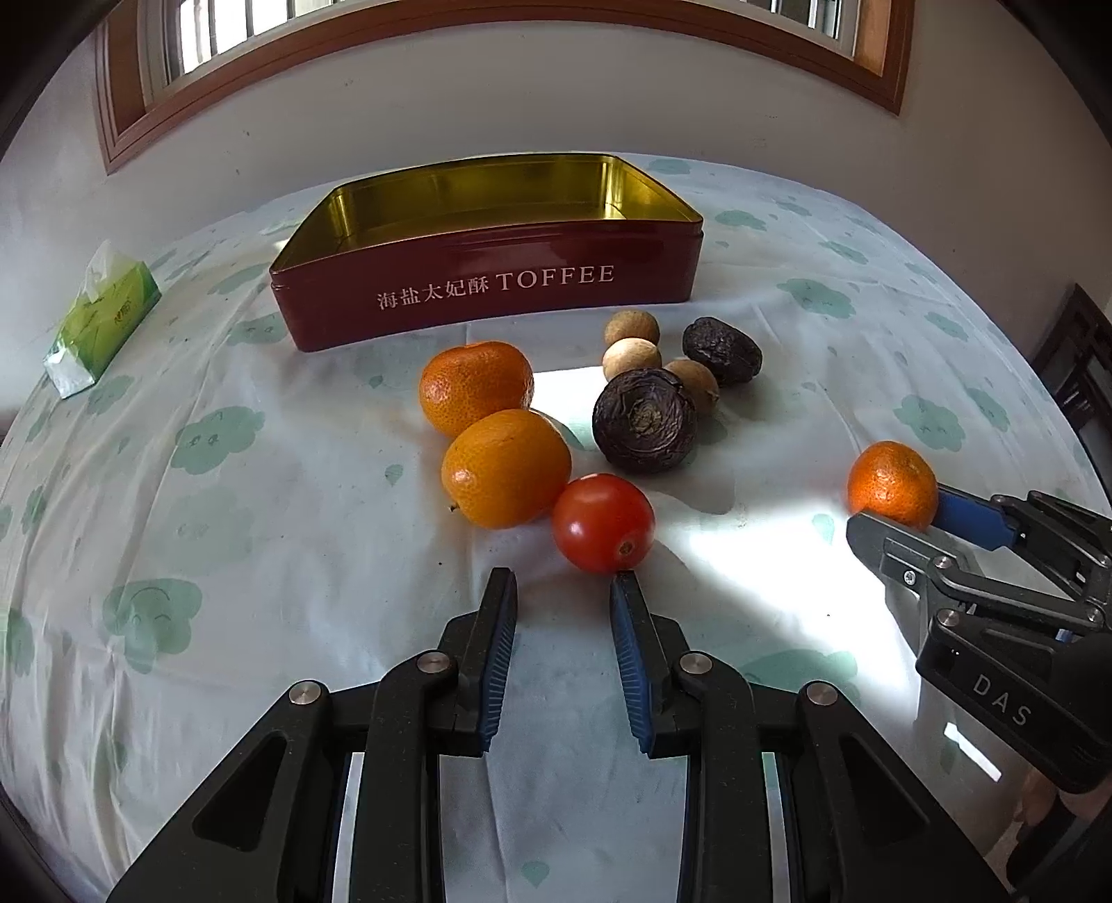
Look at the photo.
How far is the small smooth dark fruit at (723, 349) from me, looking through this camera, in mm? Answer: About 165 mm.
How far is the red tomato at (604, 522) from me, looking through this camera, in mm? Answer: About 114 mm.
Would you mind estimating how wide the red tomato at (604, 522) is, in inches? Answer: About 1.1 in.
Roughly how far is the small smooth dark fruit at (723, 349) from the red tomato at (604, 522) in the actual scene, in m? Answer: About 0.100 m.
